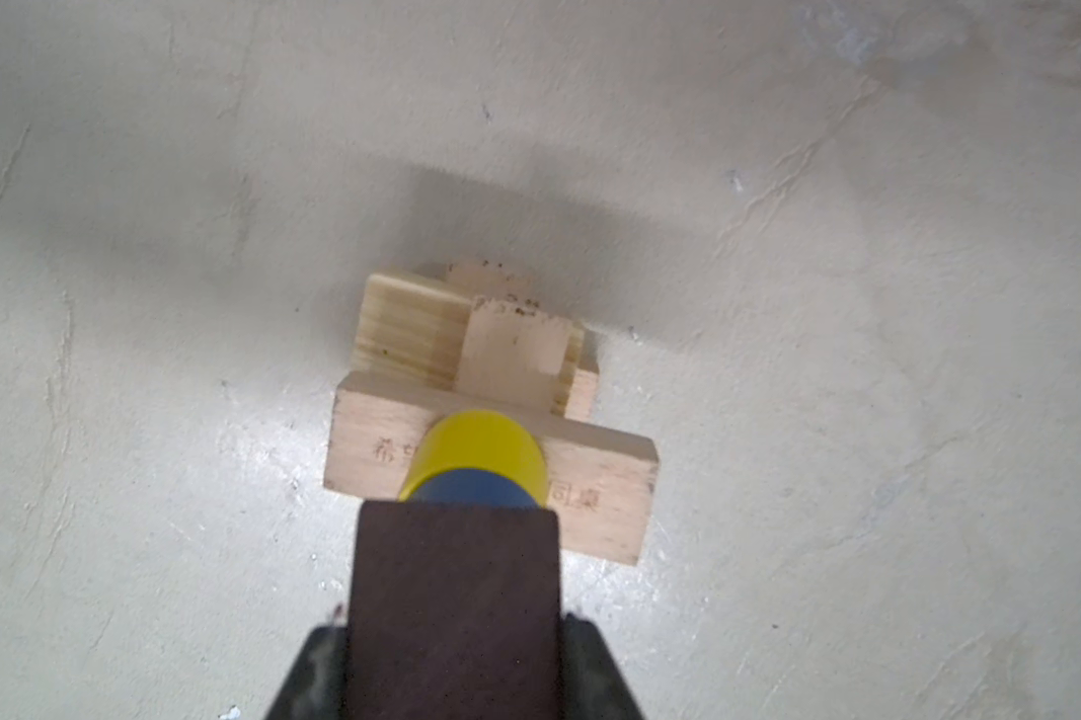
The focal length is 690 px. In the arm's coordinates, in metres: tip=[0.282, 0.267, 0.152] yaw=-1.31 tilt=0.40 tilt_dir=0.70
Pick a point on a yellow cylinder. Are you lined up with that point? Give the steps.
Yellow cylinder: at (482, 443)
Going straight down, the gripper lands at: (442, 675)
Error right in the picture ≈ 0.000 m
Error up in the picture ≈ 0.015 m
Picture right, in the arm's axes = (cos(yaw), sin(yaw)) = (cos(-1.31), sin(-1.31)) = (0.258, -0.966)
Picture up, in the arm's axes = (-sin(yaw), cos(yaw)) = (0.966, 0.258)
Move = error right × picture right + error up × picture up = 0.000 × (0.258, -0.966) + 0.015 × (0.966, 0.258) = (0.014, 0.004) m
Target = tip + move = (0.282, 0.267) + (0.014, 0.004) = (0.296, 0.271) m
Distance to move = √(0.014² + 0.004²) = 0.015 m
Lined up (within 0.02 m)? 0.015 < 0.02, so yes
